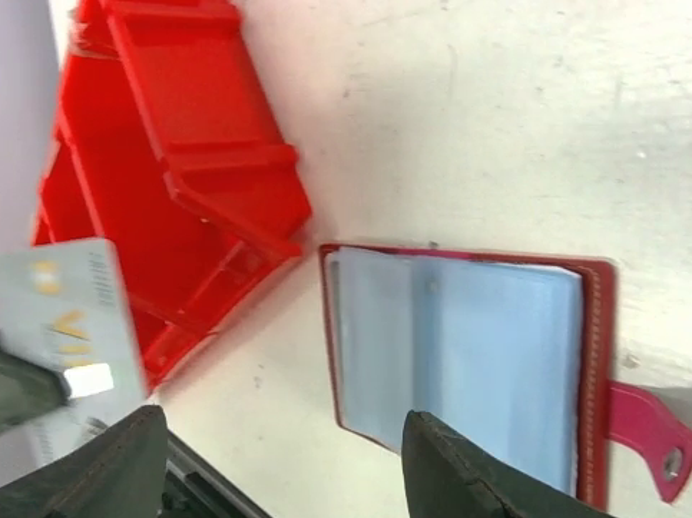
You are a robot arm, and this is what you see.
Which lies at a greater distance from the gripper's fingertips, the silver-grey VIP card or the card holder @ <423, 322>?
The card holder

Is the bright red compartment tray @ <171, 179> at a distance of more than 0.34m from the gripper's fingertips, in a straight line?
No

